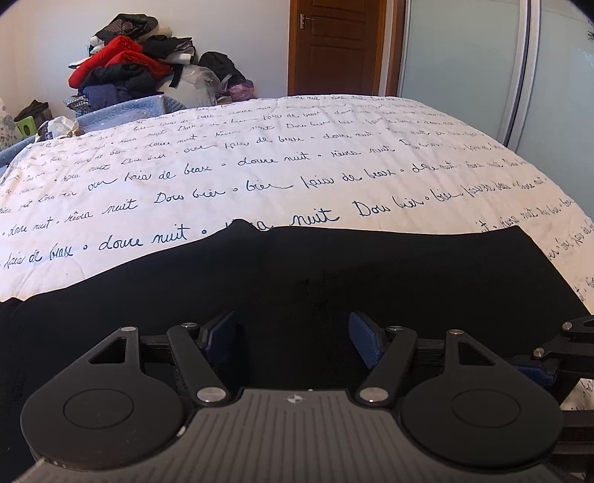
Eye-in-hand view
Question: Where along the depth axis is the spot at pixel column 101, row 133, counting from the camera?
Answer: The spot at pixel column 101, row 133 sits about 0.493 metres away.

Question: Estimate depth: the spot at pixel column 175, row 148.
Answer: Estimated at 0.376 metres.

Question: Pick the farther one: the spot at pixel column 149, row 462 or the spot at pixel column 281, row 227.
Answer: That's the spot at pixel column 281, row 227.

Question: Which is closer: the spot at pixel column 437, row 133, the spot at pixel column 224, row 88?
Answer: The spot at pixel column 437, row 133 is closest.

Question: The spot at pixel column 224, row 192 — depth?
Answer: Close to 0.278 metres.

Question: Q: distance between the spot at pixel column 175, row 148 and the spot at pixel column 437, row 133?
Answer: Roughly 0.467 metres in a straight line.

